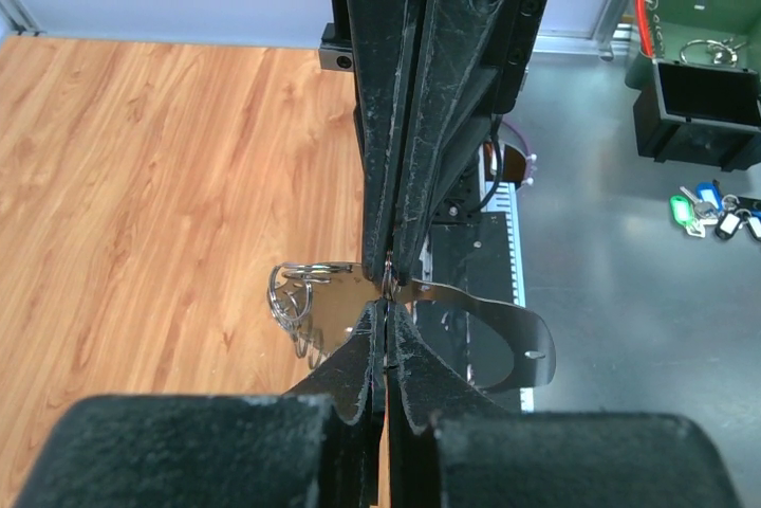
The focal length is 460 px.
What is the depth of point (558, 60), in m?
0.746
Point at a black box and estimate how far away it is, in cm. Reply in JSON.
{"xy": [716, 124], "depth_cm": 57.0}
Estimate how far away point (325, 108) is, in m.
0.690
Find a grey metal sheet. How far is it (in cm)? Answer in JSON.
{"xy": [675, 312], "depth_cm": 52.7}
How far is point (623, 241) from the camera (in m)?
0.575
